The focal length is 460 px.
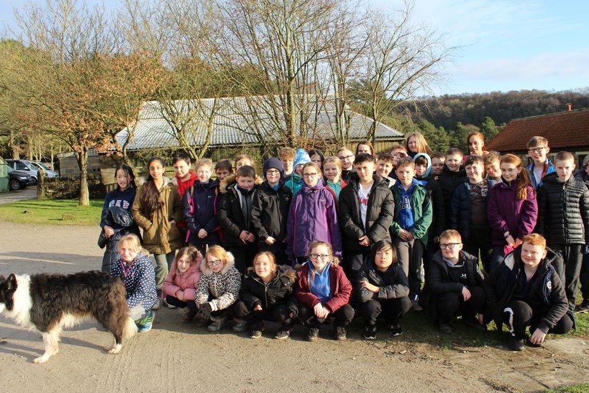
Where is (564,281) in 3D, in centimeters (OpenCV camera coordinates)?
(292, 91, 494)

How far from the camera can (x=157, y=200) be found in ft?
19.3

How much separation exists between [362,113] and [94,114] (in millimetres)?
10663

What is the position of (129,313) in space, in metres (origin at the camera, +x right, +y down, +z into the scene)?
(-1.64, 1.17, 4.58)

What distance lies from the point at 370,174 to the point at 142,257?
275 cm

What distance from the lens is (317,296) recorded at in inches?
191

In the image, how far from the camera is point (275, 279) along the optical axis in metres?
4.90

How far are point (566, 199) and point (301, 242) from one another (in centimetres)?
305

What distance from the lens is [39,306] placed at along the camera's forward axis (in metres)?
4.24

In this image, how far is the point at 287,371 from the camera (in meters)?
4.05

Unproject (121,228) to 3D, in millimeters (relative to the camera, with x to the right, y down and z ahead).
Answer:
(-2228, 411, 5896)

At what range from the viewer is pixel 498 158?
222 inches

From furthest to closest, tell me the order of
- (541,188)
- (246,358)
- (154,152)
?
1. (154,152)
2. (541,188)
3. (246,358)

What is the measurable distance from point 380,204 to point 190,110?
15401 mm

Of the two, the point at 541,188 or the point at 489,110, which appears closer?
the point at 541,188

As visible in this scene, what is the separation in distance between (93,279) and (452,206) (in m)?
4.10

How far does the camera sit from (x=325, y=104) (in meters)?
16.2

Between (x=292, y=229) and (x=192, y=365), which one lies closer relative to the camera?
(x=192, y=365)

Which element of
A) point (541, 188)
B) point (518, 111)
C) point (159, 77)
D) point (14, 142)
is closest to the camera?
point (541, 188)

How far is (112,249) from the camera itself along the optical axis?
5.84 m

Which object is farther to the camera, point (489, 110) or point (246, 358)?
point (489, 110)

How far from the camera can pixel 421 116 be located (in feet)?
69.4

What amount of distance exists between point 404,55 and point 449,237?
50.1ft
